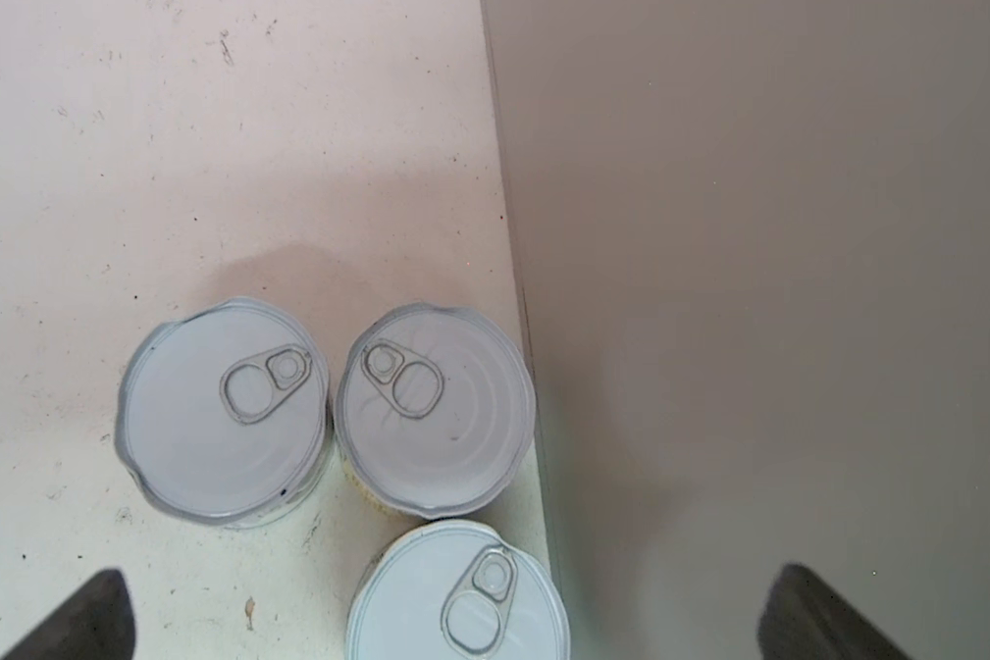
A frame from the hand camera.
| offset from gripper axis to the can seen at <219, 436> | 8cm left, then 7cm down |
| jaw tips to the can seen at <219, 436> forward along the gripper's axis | 12cm |
